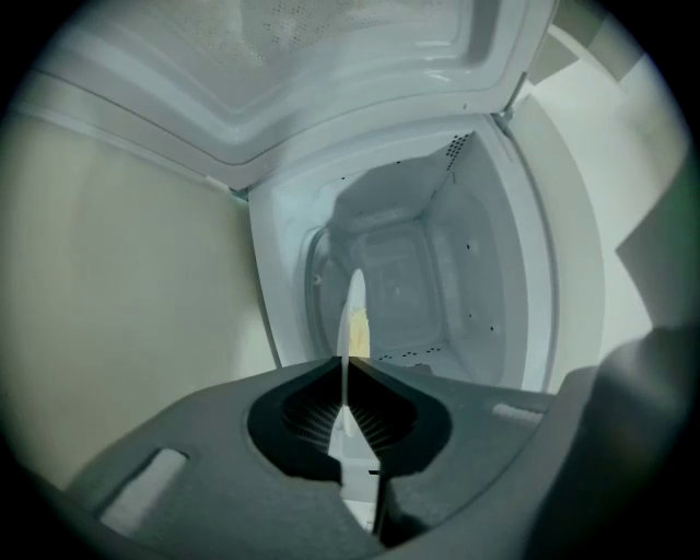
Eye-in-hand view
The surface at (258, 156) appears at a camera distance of 10 centimetres.
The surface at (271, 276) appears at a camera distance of 13 centimetres.
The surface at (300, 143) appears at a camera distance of 10 centimetres.
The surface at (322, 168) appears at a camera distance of 13 centimetres.
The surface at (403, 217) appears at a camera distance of 32 centimetres.
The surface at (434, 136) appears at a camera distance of 10 centimetres.
